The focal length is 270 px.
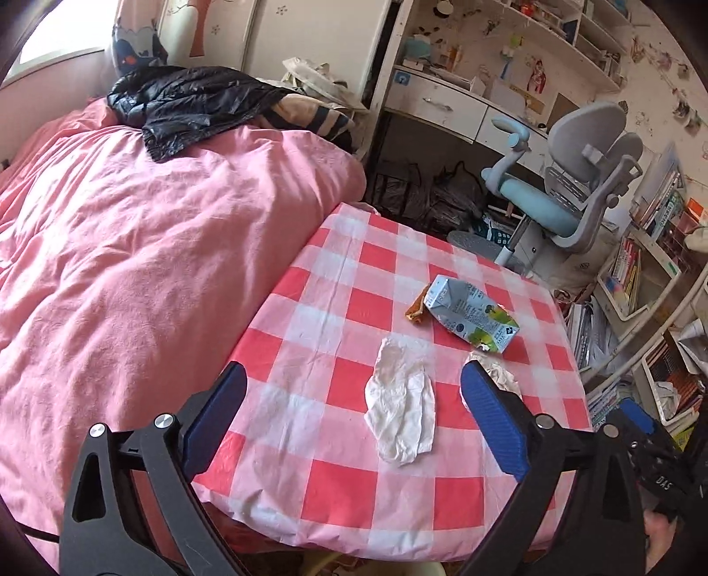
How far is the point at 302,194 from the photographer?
1.424ft

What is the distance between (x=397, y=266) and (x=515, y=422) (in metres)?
0.349

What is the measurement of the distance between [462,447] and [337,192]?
0.473 metres

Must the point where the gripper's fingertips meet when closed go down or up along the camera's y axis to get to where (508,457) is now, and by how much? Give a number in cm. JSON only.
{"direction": "down", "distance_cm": 1.9}

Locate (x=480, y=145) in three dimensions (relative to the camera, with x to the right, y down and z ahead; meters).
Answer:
(0.551, -0.617, 0.967)

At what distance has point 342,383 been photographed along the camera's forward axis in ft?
0.818

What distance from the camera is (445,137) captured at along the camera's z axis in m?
1.393

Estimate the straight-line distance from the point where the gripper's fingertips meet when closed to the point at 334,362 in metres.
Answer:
0.140

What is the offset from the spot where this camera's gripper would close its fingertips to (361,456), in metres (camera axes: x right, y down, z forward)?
(0.008, 0.107, 0.070)

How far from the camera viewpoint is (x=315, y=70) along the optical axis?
703 mm

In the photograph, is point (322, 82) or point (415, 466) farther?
point (322, 82)

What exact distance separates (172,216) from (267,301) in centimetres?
16.6

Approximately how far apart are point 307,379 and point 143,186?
35.5cm

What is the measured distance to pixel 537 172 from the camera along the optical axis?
959mm

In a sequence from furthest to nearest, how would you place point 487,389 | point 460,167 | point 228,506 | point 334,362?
point 460,167
point 334,362
point 228,506
point 487,389

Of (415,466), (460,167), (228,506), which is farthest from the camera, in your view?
(460,167)

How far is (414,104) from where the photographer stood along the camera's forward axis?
0.916 m

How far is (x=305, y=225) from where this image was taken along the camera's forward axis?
409 mm

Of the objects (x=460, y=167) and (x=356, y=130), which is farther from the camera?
(x=460, y=167)

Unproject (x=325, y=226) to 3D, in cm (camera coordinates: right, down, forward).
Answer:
(-4.3, -10.0, 43.2)

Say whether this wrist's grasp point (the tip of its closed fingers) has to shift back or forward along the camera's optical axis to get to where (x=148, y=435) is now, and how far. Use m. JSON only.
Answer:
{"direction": "back", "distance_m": 0.077}

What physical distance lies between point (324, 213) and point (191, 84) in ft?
2.280

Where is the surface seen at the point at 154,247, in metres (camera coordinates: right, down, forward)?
(-0.209, -0.043, 0.231)

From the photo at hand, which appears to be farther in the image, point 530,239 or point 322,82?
point 530,239

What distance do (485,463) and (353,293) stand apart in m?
0.254

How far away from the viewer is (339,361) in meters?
0.267

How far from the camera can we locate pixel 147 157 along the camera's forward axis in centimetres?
36.0
